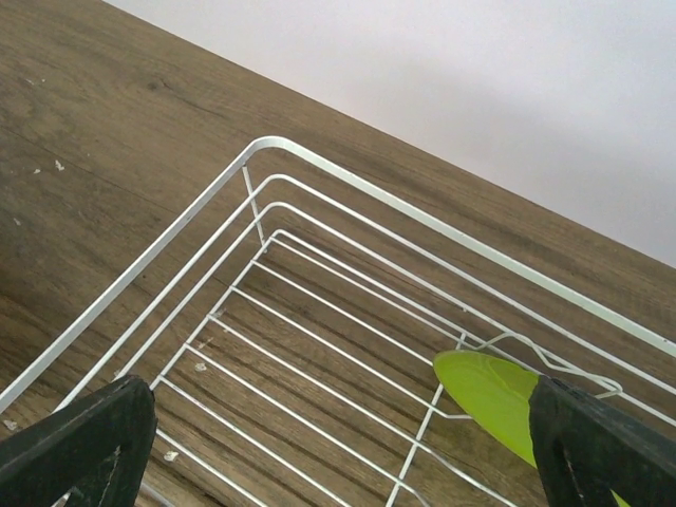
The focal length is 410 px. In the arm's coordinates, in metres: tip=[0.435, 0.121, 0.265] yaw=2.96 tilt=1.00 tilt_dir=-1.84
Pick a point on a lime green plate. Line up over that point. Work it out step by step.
Lime green plate: pixel (491, 388)
Spot straight below the gripper: (294, 475)
Offset right in the picture ≈ 0.113 m
Offset up in the picture ≈ 0.044 m
Picture right, in the arm's axes = (cos(yaw), sin(yaw)) = (cos(2.96), sin(2.96)) = (-0.984, 0.181)
Picture up, in the arm's axes = (-sin(yaw), cos(yaw)) = (-0.181, -0.984)
Move = offset right × picture right + offset up × picture up = 0.113 × (-0.984, 0.181) + 0.044 × (-0.181, -0.984) = (-0.119, -0.023) m
New position = tip + move = (0.435, 0.121) + (-0.119, -0.023) = (0.316, 0.098) m
Distance to move = √((-0.119)² + (-0.023)²) = 0.121 m
Lined up before the move (within 0.02 m)? 0.121 ≥ 0.02, so no
